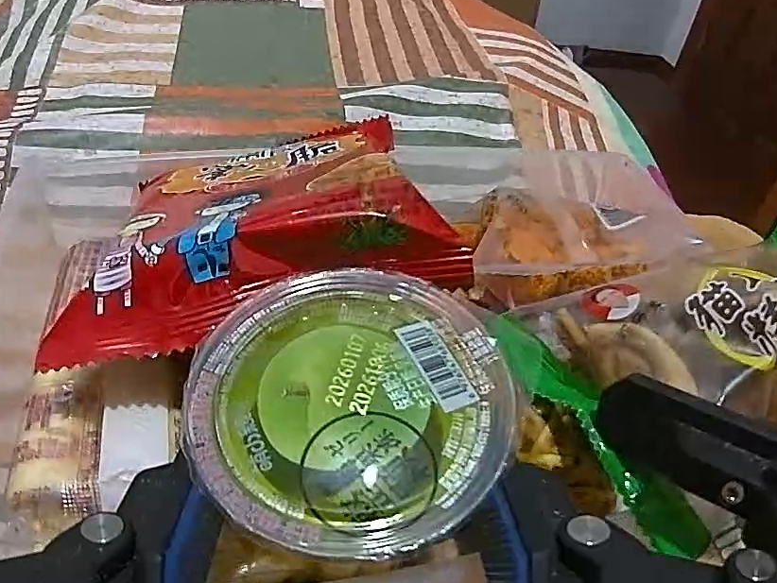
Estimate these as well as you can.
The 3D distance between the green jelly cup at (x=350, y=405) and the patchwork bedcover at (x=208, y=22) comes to 0.380 m.
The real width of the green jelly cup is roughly 0.058 m.
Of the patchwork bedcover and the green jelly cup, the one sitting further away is the patchwork bedcover.
